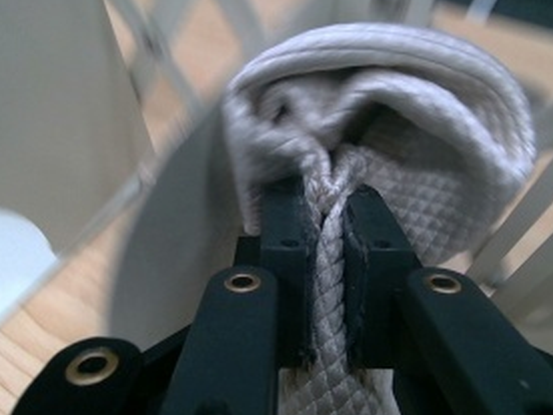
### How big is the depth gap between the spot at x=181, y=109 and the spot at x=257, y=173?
Roughly 18.4 centimeters.

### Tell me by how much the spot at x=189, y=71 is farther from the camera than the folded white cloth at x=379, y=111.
About 20.5 centimeters further away.

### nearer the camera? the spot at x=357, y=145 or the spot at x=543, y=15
the spot at x=357, y=145

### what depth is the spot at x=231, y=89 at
Depth: 10.8 centimeters.

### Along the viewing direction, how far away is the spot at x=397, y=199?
Looks like 10.3 centimeters.

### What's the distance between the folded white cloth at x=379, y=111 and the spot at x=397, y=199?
I get 2.2 centimeters.

